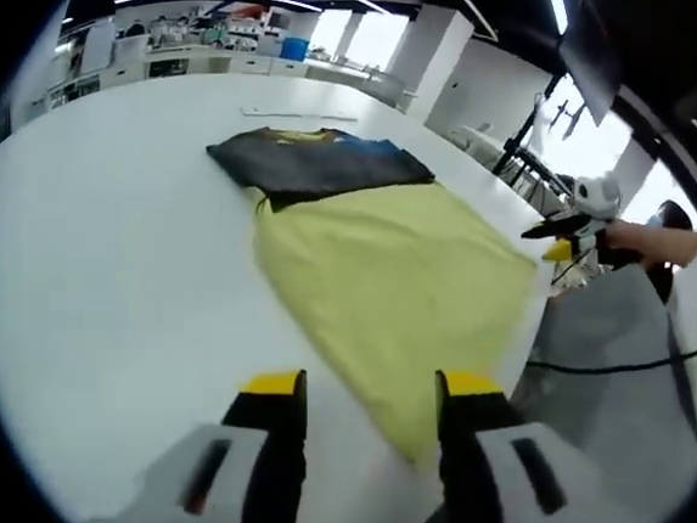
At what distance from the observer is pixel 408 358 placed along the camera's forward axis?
17.3 centimetres

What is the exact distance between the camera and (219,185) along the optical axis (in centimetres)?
24.1

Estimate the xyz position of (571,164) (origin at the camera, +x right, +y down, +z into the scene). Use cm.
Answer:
(349.7, -157.8, 270.0)

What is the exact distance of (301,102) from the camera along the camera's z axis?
1.891 ft

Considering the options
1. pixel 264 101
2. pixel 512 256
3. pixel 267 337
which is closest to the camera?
pixel 267 337

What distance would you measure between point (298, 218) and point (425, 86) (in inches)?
187.95

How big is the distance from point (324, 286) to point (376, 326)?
49 millimetres

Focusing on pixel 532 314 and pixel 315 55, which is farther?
pixel 315 55

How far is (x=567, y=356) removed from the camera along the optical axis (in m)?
0.182

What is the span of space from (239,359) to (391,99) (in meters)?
3.154

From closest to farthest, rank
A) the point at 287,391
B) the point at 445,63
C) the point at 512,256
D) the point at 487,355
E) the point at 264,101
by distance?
the point at 287,391
the point at 487,355
the point at 512,256
the point at 264,101
the point at 445,63

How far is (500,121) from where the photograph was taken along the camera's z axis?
3.733 meters

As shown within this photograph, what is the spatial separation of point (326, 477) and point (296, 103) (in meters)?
0.695

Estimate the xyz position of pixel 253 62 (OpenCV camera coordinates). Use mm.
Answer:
(-893, -1766, 1663)

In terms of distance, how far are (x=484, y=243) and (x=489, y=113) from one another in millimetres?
5171

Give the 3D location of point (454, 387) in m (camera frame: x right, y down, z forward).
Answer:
(0.043, 0.052, 0.090)

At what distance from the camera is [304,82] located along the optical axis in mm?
856

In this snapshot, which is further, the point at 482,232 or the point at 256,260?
the point at 482,232

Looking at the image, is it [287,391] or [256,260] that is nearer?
[287,391]

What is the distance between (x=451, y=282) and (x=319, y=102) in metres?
0.632

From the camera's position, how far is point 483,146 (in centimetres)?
197.5

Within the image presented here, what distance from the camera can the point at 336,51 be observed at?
465.1cm

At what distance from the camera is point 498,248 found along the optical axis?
345 mm
